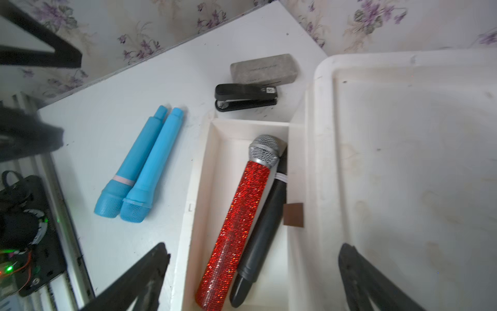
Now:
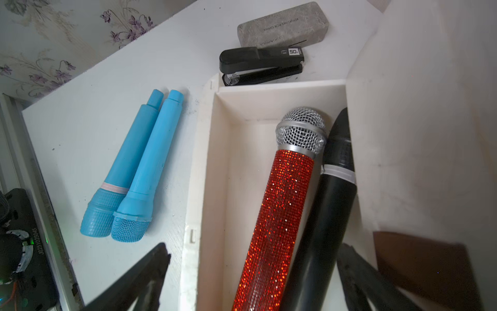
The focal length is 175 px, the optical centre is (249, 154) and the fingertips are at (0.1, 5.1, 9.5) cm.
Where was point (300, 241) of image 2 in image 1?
[257, 220]
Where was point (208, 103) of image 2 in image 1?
[205, 127]
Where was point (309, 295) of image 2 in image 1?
[260, 252]
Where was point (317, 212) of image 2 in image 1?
[270, 204]
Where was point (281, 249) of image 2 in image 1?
[243, 228]
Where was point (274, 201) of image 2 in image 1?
[244, 194]
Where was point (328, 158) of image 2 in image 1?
[280, 171]
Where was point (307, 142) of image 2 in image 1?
[266, 158]
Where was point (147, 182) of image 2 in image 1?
[150, 177]
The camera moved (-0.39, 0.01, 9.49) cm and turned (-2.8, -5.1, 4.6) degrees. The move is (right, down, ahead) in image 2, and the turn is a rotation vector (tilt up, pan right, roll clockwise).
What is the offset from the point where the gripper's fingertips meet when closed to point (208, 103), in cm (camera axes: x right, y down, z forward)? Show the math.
Match in image 1: (205, 127)
Lens distortion: small, but non-square pixels can throw off triangulation
Estimated depth ≈ 16.1 cm
Right of the camera ≈ -3.8 cm
Down from the camera ≈ -4.4 cm
Offset = (right, down, depth) - fingertips = (-3.8, -4.4, 16.1) - (0.1, 5.1, 9.5) = (-3.9, -9.5, 6.6) cm
Between the fingers? no
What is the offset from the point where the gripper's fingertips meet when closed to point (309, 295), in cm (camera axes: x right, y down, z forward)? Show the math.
Match in image 1: (260, 252)
Lens distortion: small
Without the rotation = (260, 252) rotated by (2.8, 5.1, -4.6) degrees = (283, 240)
Parallax in y = 240 - 295 = -55 px
Pixels from centre = 240 - 154 = 86 px
Depth = (focal length * move down - pixels from centre * move ahead) / parallax = (175 * 0.01 - 86 * 9.49) / (-55) = (1.75 - 816.14) / (-55) = -814.39 / (-55) = 14.8 cm
Right of the camera ≈ 5.1 cm
Down from the camera ≈ 11.1 cm
Offset = (right, down, depth) - fingertips = (5.1, 11.1, 14.8) - (0.1, 5.1, 9.5) = (5.0, 6.0, 5.3) cm
Between the fingers? no
